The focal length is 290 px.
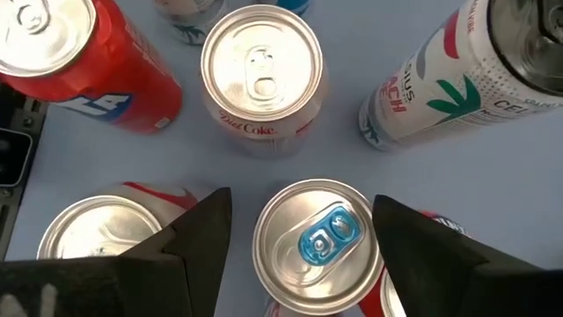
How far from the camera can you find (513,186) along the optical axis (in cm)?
25.3

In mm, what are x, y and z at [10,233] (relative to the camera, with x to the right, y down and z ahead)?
(-229, 62, 238)

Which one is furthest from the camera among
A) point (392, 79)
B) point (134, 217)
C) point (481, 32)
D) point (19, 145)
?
point (19, 145)

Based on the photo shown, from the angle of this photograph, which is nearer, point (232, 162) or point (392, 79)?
point (392, 79)

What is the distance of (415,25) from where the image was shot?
26.0 cm

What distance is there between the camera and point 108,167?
243 millimetres

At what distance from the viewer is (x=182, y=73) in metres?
0.25

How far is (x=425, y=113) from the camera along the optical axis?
5.90 inches

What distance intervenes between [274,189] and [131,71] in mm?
139

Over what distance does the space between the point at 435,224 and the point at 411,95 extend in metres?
0.09

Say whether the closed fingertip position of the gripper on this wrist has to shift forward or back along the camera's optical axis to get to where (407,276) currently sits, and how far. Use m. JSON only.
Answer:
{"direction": "back", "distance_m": 0.021}

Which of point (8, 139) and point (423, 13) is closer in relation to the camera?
point (8, 139)

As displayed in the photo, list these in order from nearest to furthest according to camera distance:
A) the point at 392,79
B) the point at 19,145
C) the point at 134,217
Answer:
the point at 134,217, the point at 392,79, the point at 19,145

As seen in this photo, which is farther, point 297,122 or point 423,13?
point 423,13

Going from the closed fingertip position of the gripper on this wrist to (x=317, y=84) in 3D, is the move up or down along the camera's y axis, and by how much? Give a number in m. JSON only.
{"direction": "up", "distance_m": 0.052}

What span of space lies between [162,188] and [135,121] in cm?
7.8

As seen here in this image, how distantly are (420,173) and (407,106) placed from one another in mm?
112

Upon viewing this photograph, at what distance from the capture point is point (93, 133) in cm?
24.5

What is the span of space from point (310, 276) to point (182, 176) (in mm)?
148

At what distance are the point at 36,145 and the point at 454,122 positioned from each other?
31.1cm

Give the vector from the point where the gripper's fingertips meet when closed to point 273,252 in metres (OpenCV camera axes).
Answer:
(-0.016, 0.029, 0.038)

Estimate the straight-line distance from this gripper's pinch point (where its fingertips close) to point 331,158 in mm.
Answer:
144

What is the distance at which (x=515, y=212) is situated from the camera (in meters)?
0.25

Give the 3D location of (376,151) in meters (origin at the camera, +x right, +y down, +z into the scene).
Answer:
(0.081, -0.007, 0.251)

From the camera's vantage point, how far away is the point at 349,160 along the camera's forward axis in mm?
249

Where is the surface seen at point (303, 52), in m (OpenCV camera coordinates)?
(0.009, -0.049, 0.130)

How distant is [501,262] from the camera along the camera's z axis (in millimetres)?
64
